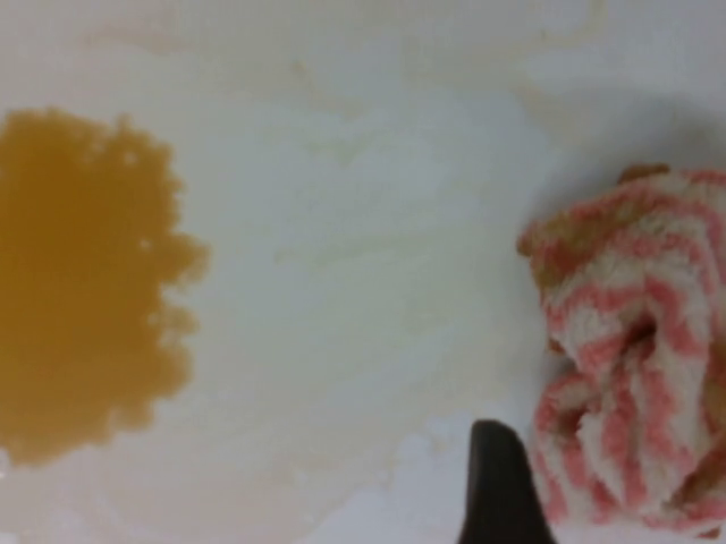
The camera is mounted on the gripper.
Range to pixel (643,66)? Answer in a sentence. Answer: Measured from the camera, pixel (643,66) is 9.2 in away.
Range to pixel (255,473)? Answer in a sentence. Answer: Measured from the camera, pixel (255,473) is 10.1 in away.
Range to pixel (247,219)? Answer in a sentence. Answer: Measured from the camera, pixel (247,219) is 10.0 in away.
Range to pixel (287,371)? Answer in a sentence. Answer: Measured from the camera, pixel (287,371) is 10.0 in away.
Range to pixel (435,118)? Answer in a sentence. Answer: Measured from the camera, pixel (435,118) is 9.7 in away.
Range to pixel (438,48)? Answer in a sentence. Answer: Measured from the camera, pixel (438,48) is 9.7 in away.
